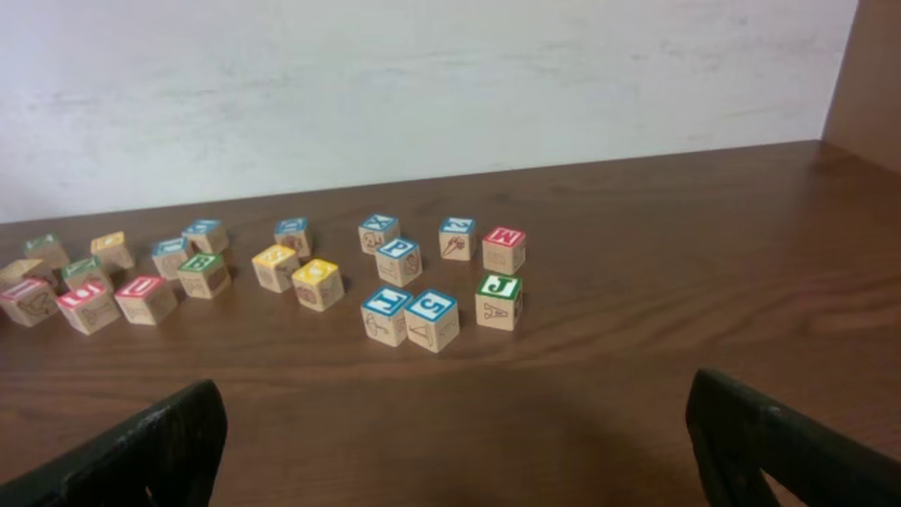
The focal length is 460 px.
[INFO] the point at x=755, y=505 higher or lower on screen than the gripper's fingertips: lower
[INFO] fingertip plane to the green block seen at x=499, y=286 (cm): 23.7
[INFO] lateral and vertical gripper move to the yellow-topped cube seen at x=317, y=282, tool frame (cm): left: 10.8, then down: 10.9
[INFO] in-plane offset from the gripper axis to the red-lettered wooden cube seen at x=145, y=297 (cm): left: 25.4, then down: 12.2
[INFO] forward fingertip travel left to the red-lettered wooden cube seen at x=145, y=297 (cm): 25.6
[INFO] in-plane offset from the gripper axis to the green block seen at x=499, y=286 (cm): right: 3.9, then down: 9.9
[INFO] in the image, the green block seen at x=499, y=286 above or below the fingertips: above
